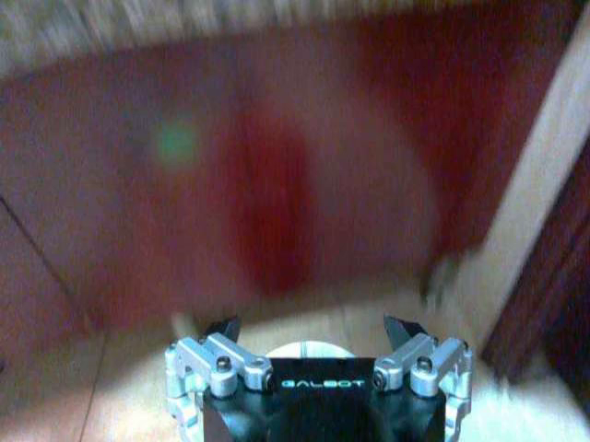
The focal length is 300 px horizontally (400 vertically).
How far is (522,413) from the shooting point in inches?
26.21

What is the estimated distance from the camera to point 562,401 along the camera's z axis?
676 mm

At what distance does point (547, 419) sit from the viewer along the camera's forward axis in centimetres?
66.3
